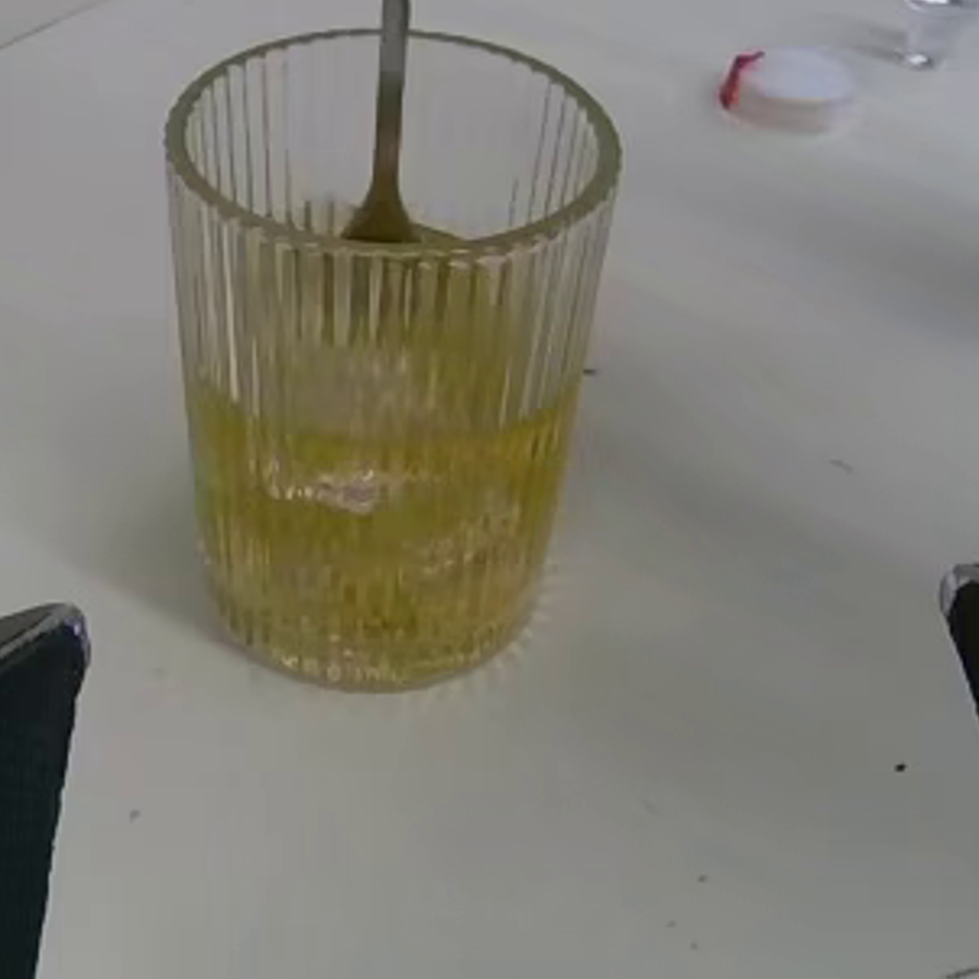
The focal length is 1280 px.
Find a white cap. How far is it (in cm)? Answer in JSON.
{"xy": [786, 89], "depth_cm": 37.9}
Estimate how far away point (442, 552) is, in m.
0.217
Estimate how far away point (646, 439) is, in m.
0.284
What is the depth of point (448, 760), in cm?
22.4
